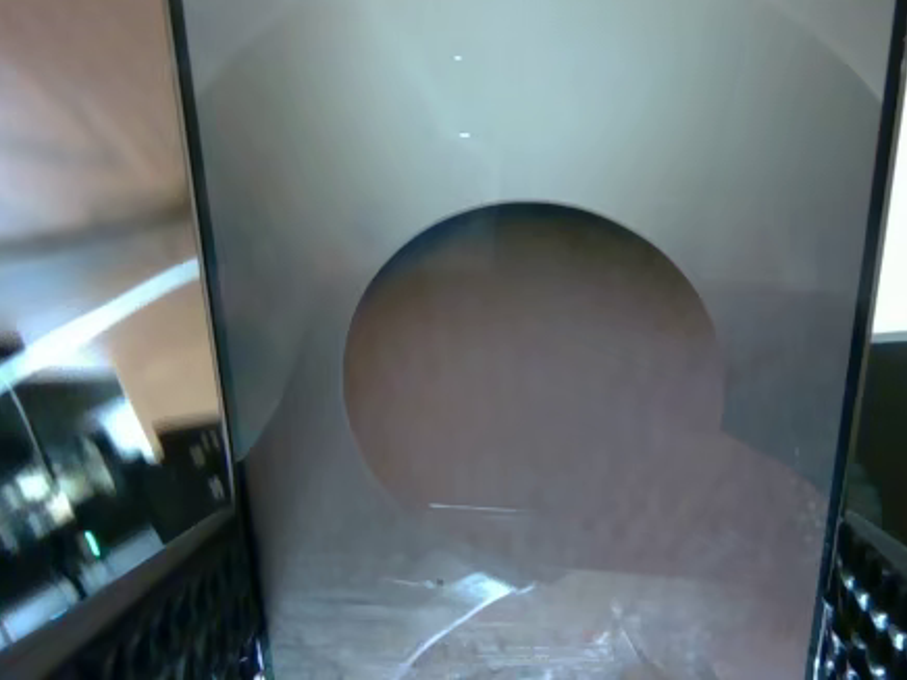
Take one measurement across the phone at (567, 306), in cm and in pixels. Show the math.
Physical span: about 7.8 cm
Endpoints: (211, 306), (870, 306)
Span in the image = 870 - 211 = 659 px
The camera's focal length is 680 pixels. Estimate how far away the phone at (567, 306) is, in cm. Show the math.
Depth = focal length * physical span / span in the image = 680 * 7.8 / 659 = 8.0 cm
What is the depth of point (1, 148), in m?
0.307
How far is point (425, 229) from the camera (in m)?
0.078
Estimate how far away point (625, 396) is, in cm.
8.3
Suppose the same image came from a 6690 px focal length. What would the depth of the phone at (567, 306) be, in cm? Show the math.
Depth = focal length * physical span / span in the image = 6690 * 7.8 / 659 = 79.2 cm
